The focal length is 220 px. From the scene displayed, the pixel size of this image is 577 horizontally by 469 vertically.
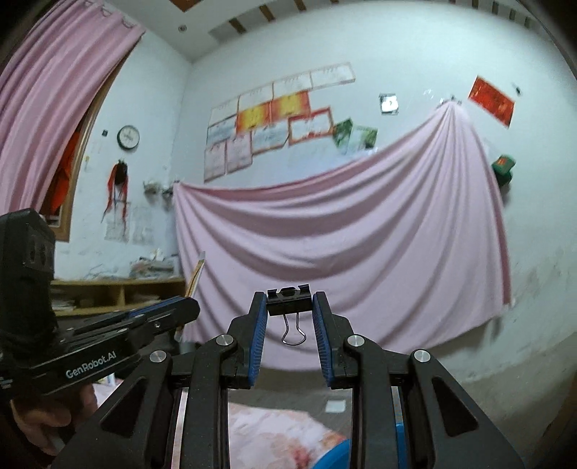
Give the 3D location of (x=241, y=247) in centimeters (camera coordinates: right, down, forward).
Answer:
(-23.6, 3.9, 117.0)

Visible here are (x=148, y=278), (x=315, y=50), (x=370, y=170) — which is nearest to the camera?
(x=370, y=170)

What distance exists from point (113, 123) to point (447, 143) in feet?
6.919

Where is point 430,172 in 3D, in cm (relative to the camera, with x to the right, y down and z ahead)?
(67.7, -31.6, 84.4)

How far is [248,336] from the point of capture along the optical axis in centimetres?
8.6

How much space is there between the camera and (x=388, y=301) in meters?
0.863

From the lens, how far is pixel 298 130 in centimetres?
118.8

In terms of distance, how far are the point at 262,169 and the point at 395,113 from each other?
843 millimetres

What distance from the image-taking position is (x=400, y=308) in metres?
0.826

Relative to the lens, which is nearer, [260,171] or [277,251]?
[277,251]

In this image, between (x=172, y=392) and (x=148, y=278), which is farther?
(x=148, y=278)

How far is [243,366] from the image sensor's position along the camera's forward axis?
0.231ft

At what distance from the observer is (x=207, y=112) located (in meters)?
1.530

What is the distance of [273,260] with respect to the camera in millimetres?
1093

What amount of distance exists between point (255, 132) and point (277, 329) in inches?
46.34

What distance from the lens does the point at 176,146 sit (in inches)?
63.96

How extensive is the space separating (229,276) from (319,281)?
0.487 metres

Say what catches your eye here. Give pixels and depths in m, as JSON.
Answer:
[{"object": "black binder clip", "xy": [289, 305], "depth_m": 0.118}]
